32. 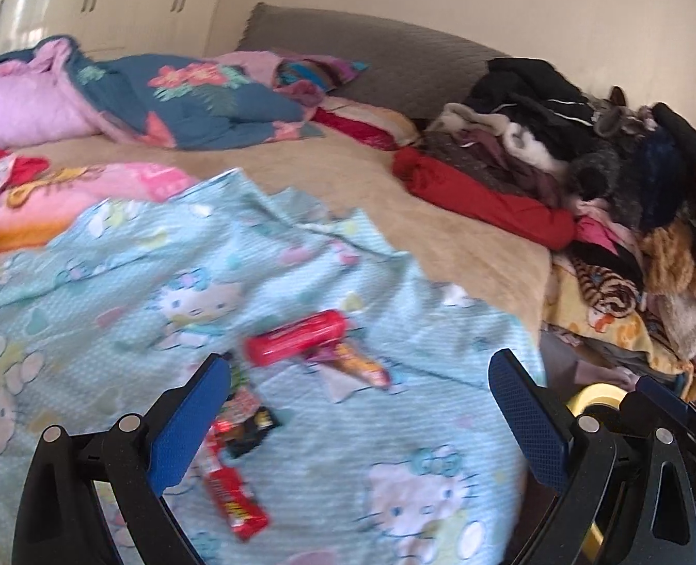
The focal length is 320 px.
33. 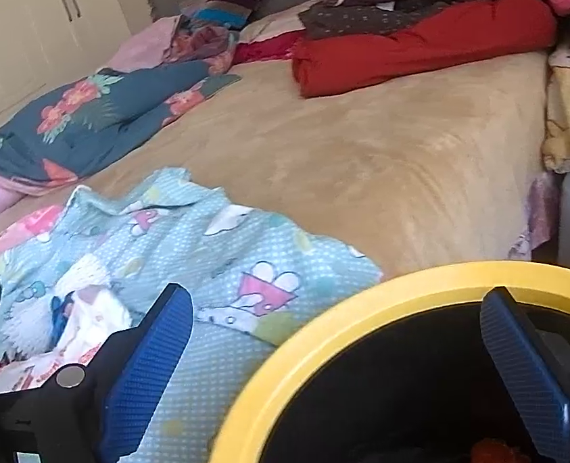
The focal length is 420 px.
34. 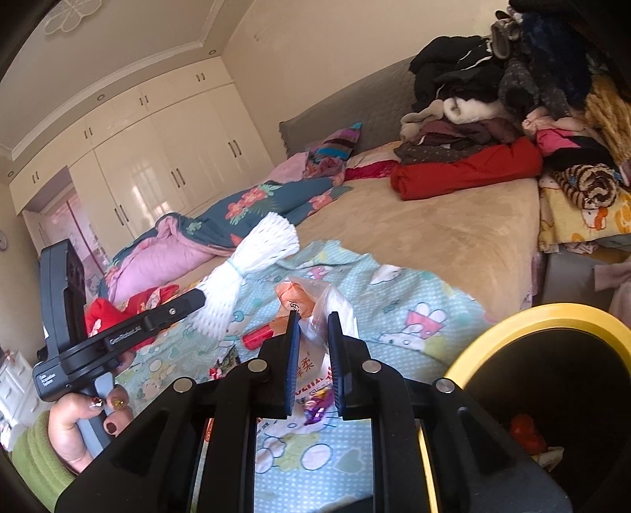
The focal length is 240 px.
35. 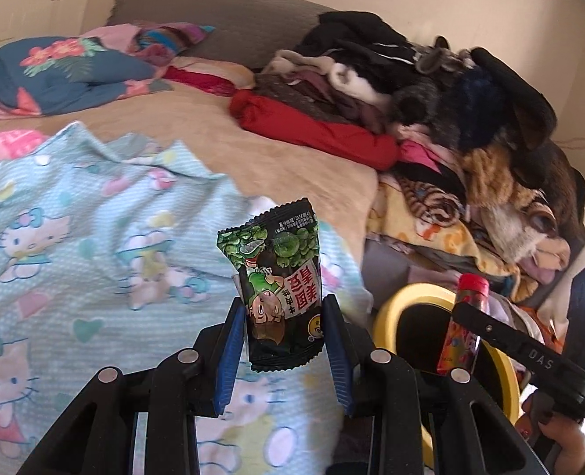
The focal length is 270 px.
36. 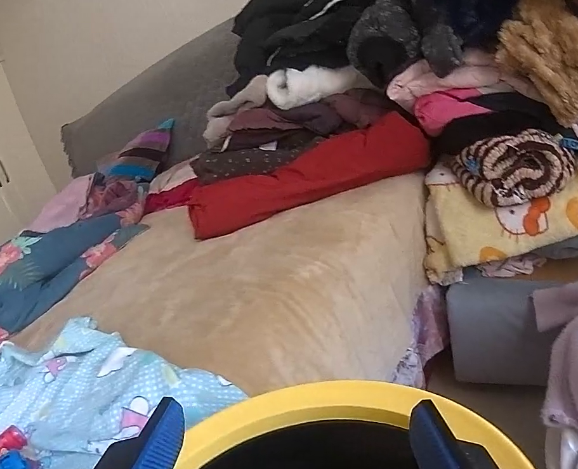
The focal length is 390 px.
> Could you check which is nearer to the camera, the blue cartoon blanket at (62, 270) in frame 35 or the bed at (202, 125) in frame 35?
The blue cartoon blanket is in front.
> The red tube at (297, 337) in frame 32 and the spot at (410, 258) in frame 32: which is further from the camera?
The spot at (410, 258) in frame 32 is more distant.
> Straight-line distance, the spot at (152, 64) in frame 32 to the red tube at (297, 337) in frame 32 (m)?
Around 0.920 m.
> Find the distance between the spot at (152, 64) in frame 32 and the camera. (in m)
Depth: 0.621 m.
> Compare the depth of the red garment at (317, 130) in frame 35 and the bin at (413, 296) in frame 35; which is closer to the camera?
It's the bin.
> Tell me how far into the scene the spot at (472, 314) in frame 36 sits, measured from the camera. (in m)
Maybe 0.632 m.
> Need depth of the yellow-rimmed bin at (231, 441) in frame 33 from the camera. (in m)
I'd say 0.220 m.
